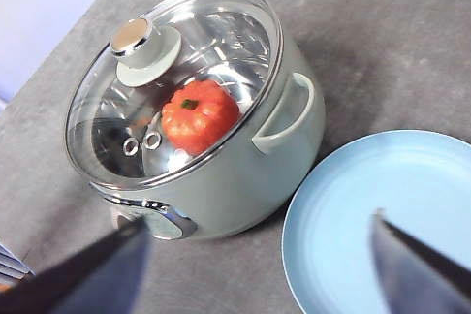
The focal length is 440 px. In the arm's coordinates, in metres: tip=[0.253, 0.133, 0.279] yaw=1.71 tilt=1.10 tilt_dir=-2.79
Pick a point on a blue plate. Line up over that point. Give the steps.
Blue plate: at (439, 187)
Where the gripper would land: below the image
Error right in the image ≈ 0.072 m
Error up in the image ≈ 0.149 m
Image right, in the arm's axes = (cos(yaw), sin(yaw)) = (cos(1.71), sin(1.71)) = (-0.139, 0.990)
Image up, in the arm's axes = (-sin(yaw), cos(yaw)) = (-0.990, -0.139)
Move = error right × image right + error up × image up = 0.072 × (-0.139, 0.990) + 0.149 × (-0.990, -0.139) = (-0.158, 0.051) m
Target = tip + move = (0.253, 0.133) + (-0.158, 0.051) = (0.095, 0.184) m
Distance to move = √((-0.158)² + 0.051²) = 0.166 m
Lined up already (within 0.02 m)? 0.166 ≥ 0.02, so no
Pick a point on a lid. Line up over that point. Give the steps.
Lid: at (217, 34)
Where the gripper would land: below the image
Error right in the image ≈ -0.108 m
Error up in the image ≈ 0.329 m
Image right, in the arm's axes = (cos(yaw), sin(yaw)) = (cos(1.71), sin(1.71)) = (-0.139, 0.990)
Image up, in the arm's axes = (-sin(yaw), cos(yaw)) = (-0.990, -0.139)
Move = error right × image right + error up × image up = -0.108 × (-0.139, 0.990) + 0.329 × (-0.990, -0.139) = (-0.311, -0.153) m
Target = tip + move = (0.253, 0.133) + (-0.311, -0.153) = (-0.058, -0.020) m
Distance to move = √((-0.311)² + (-0.153)²) = 0.347 m
Lined up already (within 0.02 m)? 0.347 ≥ 0.02, so no
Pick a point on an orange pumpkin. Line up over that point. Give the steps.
Orange pumpkin: at (202, 111)
Where the gripper would land: below the image
Error right in the image ≈ -0.121 m
Error up in the image ≈ 0.224 m
Image right, in the arm's axes = (cos(yaw), sin(yaw)) = (cos(1.71), sin(1.71)) = (-0.139, 0.990)
Image up, in the arm's axes = (-sin(yaw), cos(yaw)) = (-0.990, -0.139)
Move = error right × image right + error up × image up = -0.121 × (-0.139, 0.990) + 0.224 × (-0.990, -0.139) = (-0.205, -0.151) m
Target = tip + move = (0.253, 0.133) + (-0.205, -0.151) = (0.048, -0.018) m
Distance to move = √((-0.205)² + (-0.151)²) = 0.255 m
Lined up already (within 0.02 m)? 0.255 ≥ 0.02, so no
